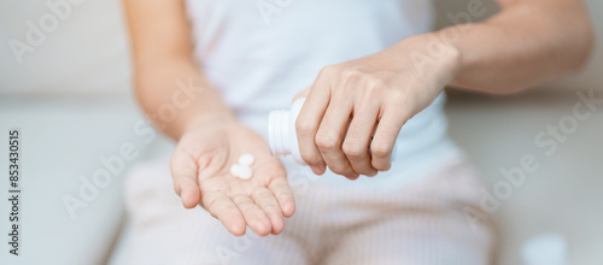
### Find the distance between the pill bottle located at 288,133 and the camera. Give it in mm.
628

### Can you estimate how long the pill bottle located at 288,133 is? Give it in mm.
95

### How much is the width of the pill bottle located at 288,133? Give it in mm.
42

